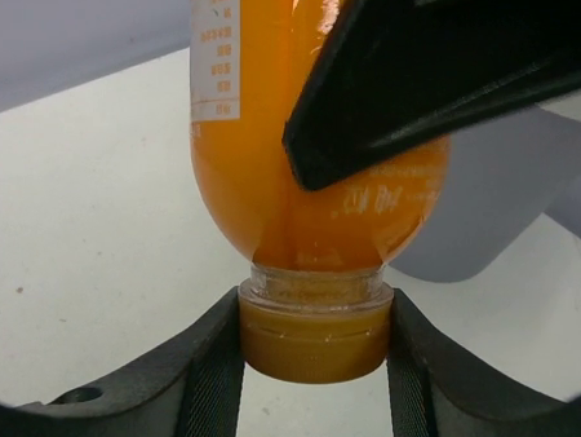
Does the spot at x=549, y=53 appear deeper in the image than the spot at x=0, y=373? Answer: no
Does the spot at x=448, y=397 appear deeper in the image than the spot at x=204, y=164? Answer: no
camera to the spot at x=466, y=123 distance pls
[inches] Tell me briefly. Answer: The spot at x=466, y=123 lies at roughly 3.6 inches from the camera.
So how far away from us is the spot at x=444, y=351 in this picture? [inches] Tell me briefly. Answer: The spot at x=444, y=351 is at a depth of 4.0 inches.
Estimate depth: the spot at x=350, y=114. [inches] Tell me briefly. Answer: Looking through the camera, the spot at x=350, y=114 is about 3.5 inches away.
